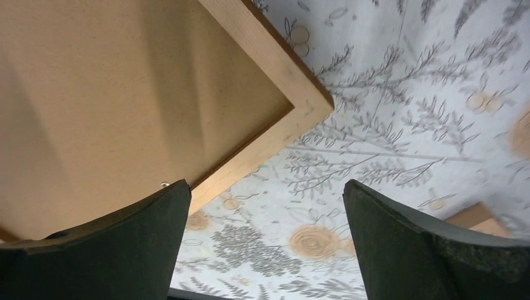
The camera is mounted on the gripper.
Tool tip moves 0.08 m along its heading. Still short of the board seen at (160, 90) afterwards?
no
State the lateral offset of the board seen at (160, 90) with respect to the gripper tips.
left by 0.064 m
